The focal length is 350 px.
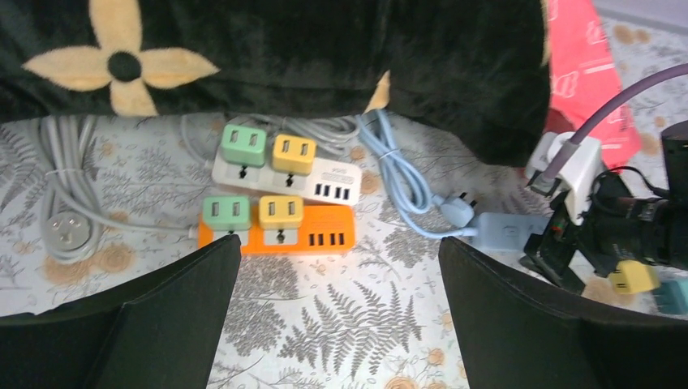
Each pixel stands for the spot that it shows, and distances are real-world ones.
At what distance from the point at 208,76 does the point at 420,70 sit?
193mm

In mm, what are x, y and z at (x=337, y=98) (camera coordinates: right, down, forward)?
(-8, -99, 347)

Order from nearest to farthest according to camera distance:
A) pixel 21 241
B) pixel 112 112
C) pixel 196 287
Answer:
pixel 196 287
pixel 112 112
pixel 21 241

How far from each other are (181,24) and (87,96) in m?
0.109

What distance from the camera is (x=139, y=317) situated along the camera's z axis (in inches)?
3.04

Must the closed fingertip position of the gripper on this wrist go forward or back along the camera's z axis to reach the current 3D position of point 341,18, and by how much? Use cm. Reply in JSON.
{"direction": "forward", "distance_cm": 13.8}

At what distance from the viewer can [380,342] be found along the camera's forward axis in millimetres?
378

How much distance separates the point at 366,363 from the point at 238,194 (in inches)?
9.07

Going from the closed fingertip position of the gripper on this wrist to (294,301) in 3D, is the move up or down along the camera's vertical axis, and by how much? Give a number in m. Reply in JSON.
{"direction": "down", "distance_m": 0.091}

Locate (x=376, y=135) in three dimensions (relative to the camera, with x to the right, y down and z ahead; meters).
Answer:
(0.037, -0.077, 0.431)

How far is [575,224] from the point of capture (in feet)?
1.050

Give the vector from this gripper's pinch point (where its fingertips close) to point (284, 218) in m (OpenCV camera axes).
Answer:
(-0.054, 0.000, 0.169)

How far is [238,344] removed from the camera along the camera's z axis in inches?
13.81

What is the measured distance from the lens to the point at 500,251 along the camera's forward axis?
0.432m

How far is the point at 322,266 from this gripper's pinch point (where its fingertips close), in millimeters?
246

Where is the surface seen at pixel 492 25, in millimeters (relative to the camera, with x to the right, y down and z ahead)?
(124, -145, 290)

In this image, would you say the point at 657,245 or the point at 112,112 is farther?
the point at 112,112

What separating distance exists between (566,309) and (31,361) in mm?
96

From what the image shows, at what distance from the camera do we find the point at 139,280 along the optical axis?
0.094 m

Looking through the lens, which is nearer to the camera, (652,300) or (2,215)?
(2,215)

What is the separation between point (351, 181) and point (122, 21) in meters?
0.246

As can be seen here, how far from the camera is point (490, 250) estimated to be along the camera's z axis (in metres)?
0.413

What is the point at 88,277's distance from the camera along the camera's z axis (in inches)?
13.41

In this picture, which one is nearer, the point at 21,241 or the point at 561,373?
the point at 561,373

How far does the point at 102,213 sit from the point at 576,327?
1.368 feet

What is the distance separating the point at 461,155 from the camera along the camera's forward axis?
46.0 cm

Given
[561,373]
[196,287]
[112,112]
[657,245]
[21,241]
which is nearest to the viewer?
[561,373]
